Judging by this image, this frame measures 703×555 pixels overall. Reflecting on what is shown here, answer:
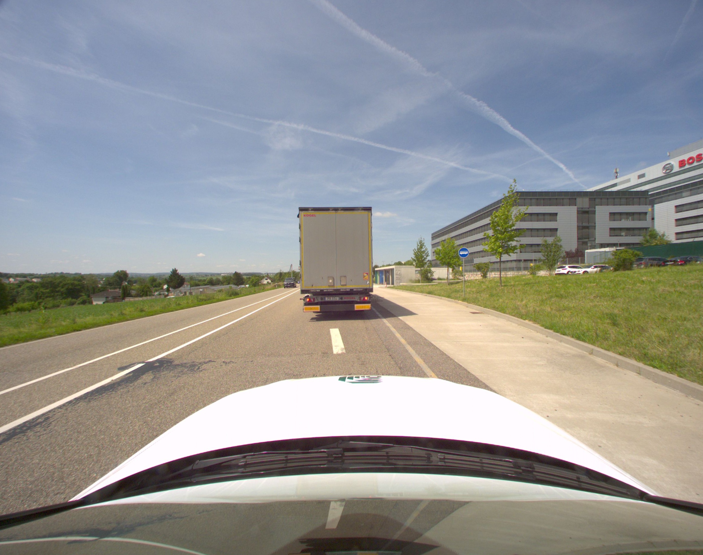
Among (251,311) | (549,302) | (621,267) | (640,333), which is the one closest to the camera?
(640,333)

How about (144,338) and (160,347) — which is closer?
(160,347)

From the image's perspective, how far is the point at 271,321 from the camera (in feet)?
30.4

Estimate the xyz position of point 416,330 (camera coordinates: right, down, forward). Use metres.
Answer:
(1.68, 1.49, 7.29)

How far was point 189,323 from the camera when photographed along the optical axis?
988 centimetres

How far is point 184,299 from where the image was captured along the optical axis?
2073cm

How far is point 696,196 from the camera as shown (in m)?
78.0

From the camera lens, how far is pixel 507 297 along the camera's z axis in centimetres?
1213

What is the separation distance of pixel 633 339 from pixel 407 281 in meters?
35.7

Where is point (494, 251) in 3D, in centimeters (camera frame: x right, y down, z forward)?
(880, -155, 1676)

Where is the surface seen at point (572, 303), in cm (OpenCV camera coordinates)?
(704, 88, 856)

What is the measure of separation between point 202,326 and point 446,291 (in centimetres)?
1570

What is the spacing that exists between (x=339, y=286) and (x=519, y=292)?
956 cm

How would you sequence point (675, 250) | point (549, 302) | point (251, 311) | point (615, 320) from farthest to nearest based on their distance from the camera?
point (675, 250) → point (251, 311) → point (549, 302) → point (615, 320)

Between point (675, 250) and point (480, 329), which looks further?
point (675, 250)

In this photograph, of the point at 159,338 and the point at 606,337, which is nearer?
the point at 606,337

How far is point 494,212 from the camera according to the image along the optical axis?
16225mm

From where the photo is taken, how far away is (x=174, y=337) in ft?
23.7

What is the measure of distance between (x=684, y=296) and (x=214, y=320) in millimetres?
14917

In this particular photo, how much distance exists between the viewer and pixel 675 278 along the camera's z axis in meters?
11.4

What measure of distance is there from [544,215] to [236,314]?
84.6m

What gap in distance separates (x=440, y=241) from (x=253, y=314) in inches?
796

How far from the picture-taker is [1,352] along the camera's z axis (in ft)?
21.2
